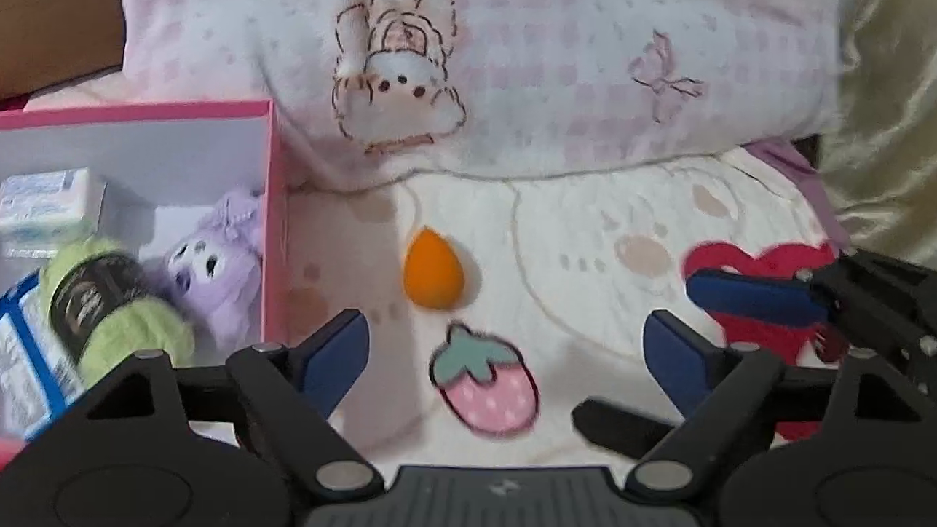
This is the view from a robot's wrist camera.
To line the orange egg-shaped sponge up vertically with the purple plush in the picture, must the orange egg-shaped sponge slide to the left?
a: yes b: no
a
Would a robot be mistaken if it reported that the purple plush appears left of the orange egg-shaped sponge in the camera image?
a: no b: yes
a
